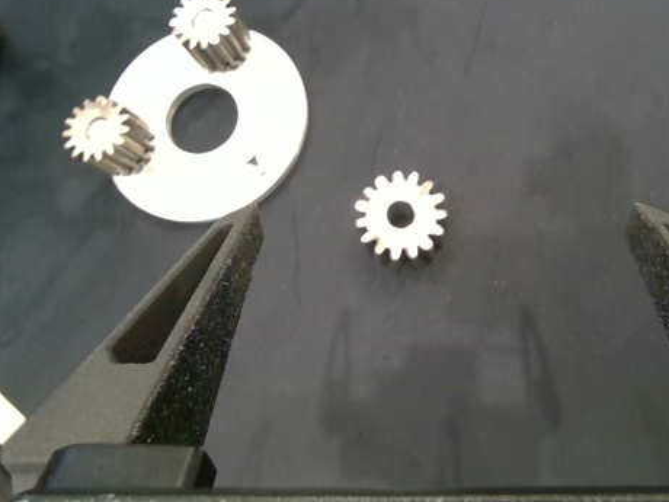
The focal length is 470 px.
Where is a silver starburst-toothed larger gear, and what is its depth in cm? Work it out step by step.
Location: (402, 216)
Edges: (357, 219), (446, 211)
Apparent size = sqrt((446 - 357)^2 + (219 - 211)^2) = 89 px
Physical size: about 4.9 cm
Depth = focal length * physical size / apparent size = 470 * 4.9 / 89 = 25.9 cm
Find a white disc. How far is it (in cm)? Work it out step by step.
Location: (188, 188)
Edges: (150, 129), (305, 124)
Apparent size = sqrt((305 - 150)^2 + (129 - 124)^2) = 155 px
Physical size: about 10.5 cm
Depth = focal length * physical size / apparent size = 470 * 10.5 / 155 = 31.8 cm
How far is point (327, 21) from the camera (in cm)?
32.5
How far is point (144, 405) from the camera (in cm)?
7.0
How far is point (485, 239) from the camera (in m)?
0.283
